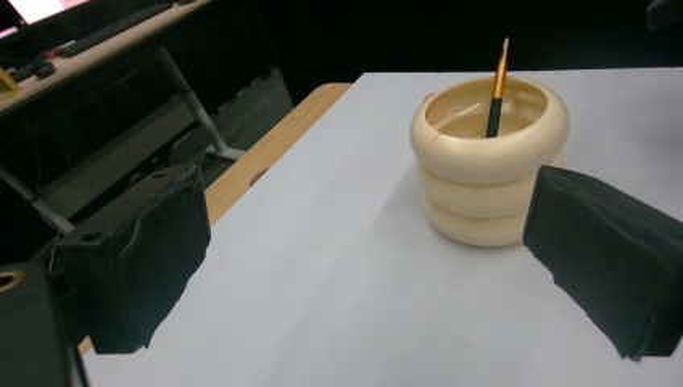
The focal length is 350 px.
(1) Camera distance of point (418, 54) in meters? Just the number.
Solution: 1.06
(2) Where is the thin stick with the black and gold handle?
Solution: It is standing inside the cream-colored ringed container.
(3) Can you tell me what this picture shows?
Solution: A cream-colored ringed container holding a thin black and gold stick sits on a white tabletop between two dark gripper fingers, with a desk in the background.
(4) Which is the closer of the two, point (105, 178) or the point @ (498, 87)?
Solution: point @ (498, 87)
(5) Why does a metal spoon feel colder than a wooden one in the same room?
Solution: Metal conducts heat away from your hand faster than wood does, so it feels colder even at the same temperature.
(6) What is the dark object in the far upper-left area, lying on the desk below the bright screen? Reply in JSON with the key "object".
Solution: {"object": "keyboard"}
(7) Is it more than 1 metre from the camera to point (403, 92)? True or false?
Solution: False.
